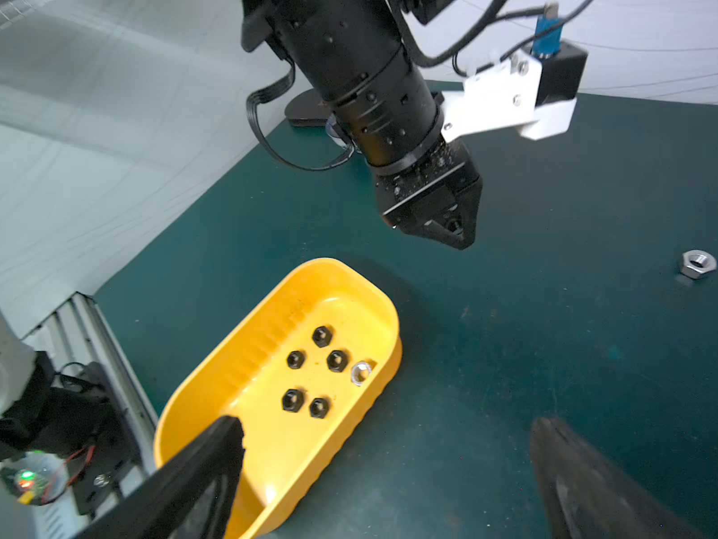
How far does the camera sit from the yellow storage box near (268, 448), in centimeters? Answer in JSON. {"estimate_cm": 32.5}
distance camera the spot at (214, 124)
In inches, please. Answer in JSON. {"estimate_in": 25.6}
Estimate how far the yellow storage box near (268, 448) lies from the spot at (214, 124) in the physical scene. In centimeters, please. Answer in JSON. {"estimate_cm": 60.1}
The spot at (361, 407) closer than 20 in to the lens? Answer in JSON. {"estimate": true}
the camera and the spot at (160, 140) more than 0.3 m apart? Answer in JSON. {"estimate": true}
